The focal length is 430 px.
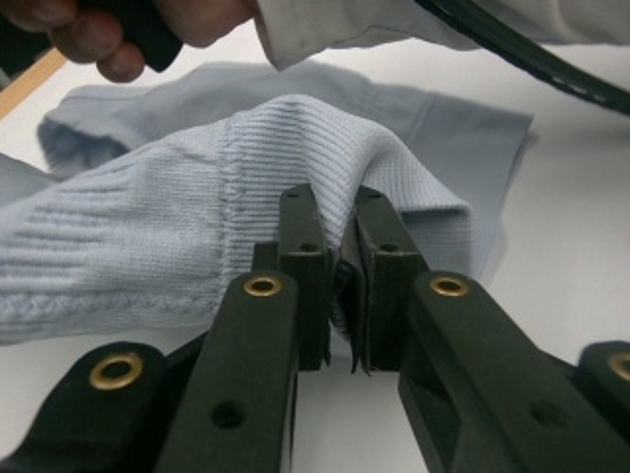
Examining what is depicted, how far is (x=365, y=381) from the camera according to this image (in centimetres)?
17.8

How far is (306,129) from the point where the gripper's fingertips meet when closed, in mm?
33

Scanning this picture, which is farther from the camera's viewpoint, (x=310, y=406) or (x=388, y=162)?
(x=310, y=406)

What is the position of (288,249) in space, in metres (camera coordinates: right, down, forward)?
(-0.005, 0.002, 0.082)

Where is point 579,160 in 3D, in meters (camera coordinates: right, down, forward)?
(0.137, -0.039, 0.225)

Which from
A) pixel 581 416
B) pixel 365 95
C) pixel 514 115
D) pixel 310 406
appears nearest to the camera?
pixel 581 416

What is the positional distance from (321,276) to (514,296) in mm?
137

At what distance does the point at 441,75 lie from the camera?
0.963 feet

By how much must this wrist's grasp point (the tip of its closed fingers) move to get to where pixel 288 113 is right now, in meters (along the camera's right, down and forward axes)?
(-0.013, -0.036, 0.007)

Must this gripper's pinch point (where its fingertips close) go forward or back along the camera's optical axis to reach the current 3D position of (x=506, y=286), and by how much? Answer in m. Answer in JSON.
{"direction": "forward", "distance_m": 0.079}

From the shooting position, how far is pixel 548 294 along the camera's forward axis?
0.185 metres

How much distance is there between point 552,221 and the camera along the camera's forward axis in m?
0.206

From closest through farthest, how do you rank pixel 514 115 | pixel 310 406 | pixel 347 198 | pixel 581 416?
1. pixel 581 416
2. pixel 347 198
3. pixel 310 406
4. pixel 514 115

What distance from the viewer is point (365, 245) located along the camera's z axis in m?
0.087

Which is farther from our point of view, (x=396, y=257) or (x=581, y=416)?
(x=396, y=257)

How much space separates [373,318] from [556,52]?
0.279 metres

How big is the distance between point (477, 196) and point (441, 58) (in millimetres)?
134

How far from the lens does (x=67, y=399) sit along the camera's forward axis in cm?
5.4

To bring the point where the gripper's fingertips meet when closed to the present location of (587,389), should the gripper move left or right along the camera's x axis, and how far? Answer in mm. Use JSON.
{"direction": "right", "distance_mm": 33}

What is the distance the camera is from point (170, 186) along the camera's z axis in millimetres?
121

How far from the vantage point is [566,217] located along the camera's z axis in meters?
0.206

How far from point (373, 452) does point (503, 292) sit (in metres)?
0.088

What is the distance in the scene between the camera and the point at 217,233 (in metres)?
0.119

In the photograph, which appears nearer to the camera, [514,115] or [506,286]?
[506,286]

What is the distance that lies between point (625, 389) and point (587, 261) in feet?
0.505

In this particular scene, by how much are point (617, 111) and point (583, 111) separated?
29mm

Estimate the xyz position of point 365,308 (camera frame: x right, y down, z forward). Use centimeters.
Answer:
(1.0, 1.5, 8.7)
